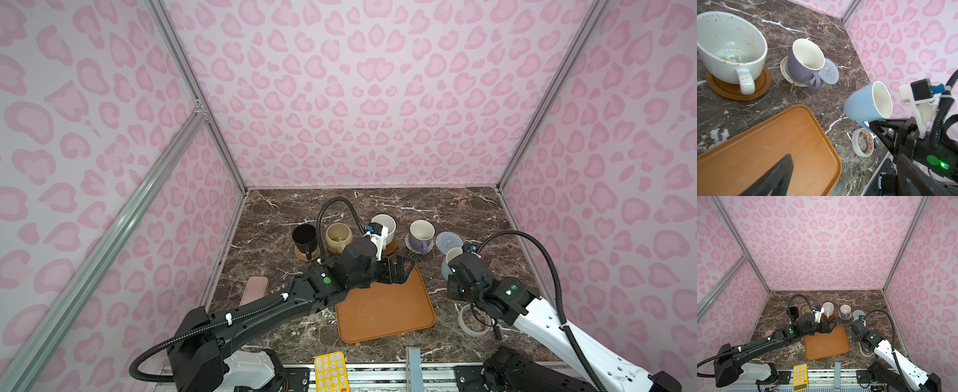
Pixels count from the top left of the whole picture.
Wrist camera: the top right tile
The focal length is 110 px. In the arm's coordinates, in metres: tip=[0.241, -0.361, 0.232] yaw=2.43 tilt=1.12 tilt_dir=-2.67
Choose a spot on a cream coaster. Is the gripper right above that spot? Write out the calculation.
Cream coaster: pixel (783, 69)
Going straight down, the gripper lands at: (781, 163)
Gap right in the picture ≈ -0.052 m
Gap up in the picture ≈ 0.222 m
Picture right, in the arm's axes = (cos(yaw), sin(yaw)) = (cos(2.43), sin(2.43)) = (-0.757, 0.653)
Picture up, in the arm's axes = (-sin(yaw), cos(yaw)) = (-0.653, -0.757)
Move = gap right · picture right + gap up · picture up = -0.052 · (-0.757, 0.653) + 0.222 · (-0.653, -0.757) = (-0.106, -0.202) m
New position = tip + move = (0.241, -0.361) + (-0.106, -0.202) = (0.135, -0.563) m
Distance to move = √((-0.106)² + (-0.202)²) = 0.228 m
Lined up (within 0.02 m)? 0.228 ≥ 0.02, so no
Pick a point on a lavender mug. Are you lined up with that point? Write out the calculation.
Lavender mug: pixel (800, 68)
Going straight down, the gripper lands at: (781, 163)
Gap right in the picture ≈ -0.025 m (measured in the arm's xy plane; from this camera angle, the point appears right of the landing spot)
Gap up in the picture ≈ 0.190 m
Picture right, in the arm's axes = (cos(yaw), sin(yaw)) = (cos(2.43), sin(2.43)) = (-0.757, 0.653)
Picture up, in the arm's axes = (-sin(yaw), cos(yaw)) = (-0.653, -0.757)
Move = gap right · picture right + gap up · picture up = -0.025 · (-0.757, 0.653) + 0.190 · (-0.653, -0.757) = (-0.105, -0.160) m
New position = tip + move = (0.241, -0.361) + (-0.105, -0.160) = (0.136, -0.521) m
Distance to move = √((-0.105)² + (-0.160)²) = 0.191 m
Lined up (within 0.02 m)? 0.191 ≥ 0.02, so no
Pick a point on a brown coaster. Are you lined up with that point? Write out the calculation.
Brown coaster: pixel (762, 85)
Going straight down, the gripper lands at: (781, 163)
Gap right in the picture ≈ -0.085 m
Gap up in the picture ≈ 0.157 m
Picture right, in the arm's axes = (cos(yaw), sin(yaw)) = (cos(2.43), sin(2.43)) = (-0.757, 0.653)
Picture up, in the arm's axes = (-sin(yaw), cos(yaw)) = (-0.653, -0.757)
Move = gap right · picture right + gap up · picture up = -0.085 · (-0.757, 0.653) + 0.157 · (-0.653, -0.757) = (-0.038, -0.174) m
New position = tip + move = (0.241, -0.361) + (-0.038, -0.174) = (0.203, -0.535) m
Distance to move = √((-0.038)² + (-0.174)²) = 0.178 m
Lined up (within 0.02 m)? 0.178 ≥ 0.02, so no
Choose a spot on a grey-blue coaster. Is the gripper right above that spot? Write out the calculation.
Grey-blue coaster: pixel (829, 73)
Going straight down, the gripper lands at: (781, 163)
Gap right in the picture ≈ 0.094 m
Gap up in the picture ≈ 0.283 m
Picture right, in the arm's axes = (cos(yaw), sin(yaw)) = (cos(2.43), sin(2.43)) = (-0.757, 0.653)
Picture up, in the arm's axes = (-sin(yaw), cos(yaw)) = (-0.653, -0.757)
Move = gap right · picture right + gap up · picture up = 0.094 · (-0.757, 0.653) + 0.283 · (-0.653, -0.757) = (-0.256, -0.153) m
New position = tip + move = (0.241, -0.361) + (-0.256, -0.153) = (-0.015, -0.514) m
Distance to move = √((-0.256)² + (-0.153)²) = 0.298 m
Lined up (within 0.02 m)? 0.298 ≥ 0.02, so no
